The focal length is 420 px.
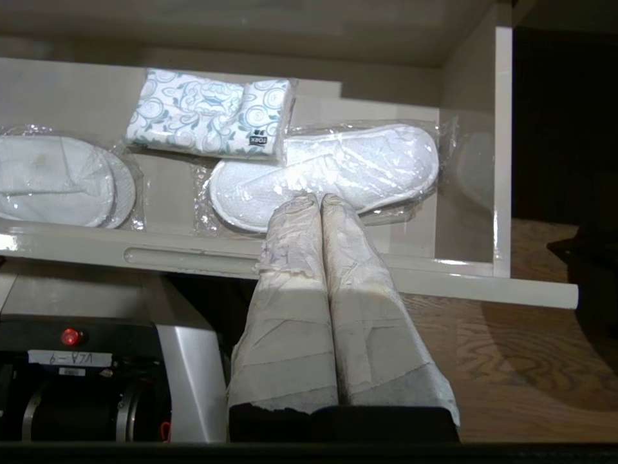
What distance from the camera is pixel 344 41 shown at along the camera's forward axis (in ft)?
1.67

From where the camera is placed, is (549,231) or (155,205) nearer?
(155,205)

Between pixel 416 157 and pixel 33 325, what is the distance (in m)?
0.61

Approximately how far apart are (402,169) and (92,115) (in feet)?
1.32

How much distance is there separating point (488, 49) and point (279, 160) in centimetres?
24.1

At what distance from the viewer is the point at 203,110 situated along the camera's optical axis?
0.50 meters

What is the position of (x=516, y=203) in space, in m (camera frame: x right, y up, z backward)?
(0.463, 0.063, -0.959)

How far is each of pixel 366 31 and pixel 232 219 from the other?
0.27 m

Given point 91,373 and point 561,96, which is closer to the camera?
point 91,373

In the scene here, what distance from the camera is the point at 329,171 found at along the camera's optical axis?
1.605 feet

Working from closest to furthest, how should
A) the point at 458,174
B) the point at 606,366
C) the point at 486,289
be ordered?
the point at 486,289, the point at 458,174, the point at 606,366

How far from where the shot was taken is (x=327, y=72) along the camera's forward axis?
0.55m

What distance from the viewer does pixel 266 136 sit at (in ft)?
1.53

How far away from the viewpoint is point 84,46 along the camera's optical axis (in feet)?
1.77

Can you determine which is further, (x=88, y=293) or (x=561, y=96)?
(x=561, y=96)

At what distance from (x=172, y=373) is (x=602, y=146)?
1.05m

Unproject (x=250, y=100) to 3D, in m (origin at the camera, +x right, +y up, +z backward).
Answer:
(-0.070, 0.154, -0.486)

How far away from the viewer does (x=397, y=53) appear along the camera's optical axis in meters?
0.53

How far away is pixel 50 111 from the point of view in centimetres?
52.2

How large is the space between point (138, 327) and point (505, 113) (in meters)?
0.56

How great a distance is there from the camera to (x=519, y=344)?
91.1 cm

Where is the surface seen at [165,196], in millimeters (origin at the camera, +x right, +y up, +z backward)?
(-185, 46, -520)

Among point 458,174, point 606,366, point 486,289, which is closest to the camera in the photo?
point 486,289
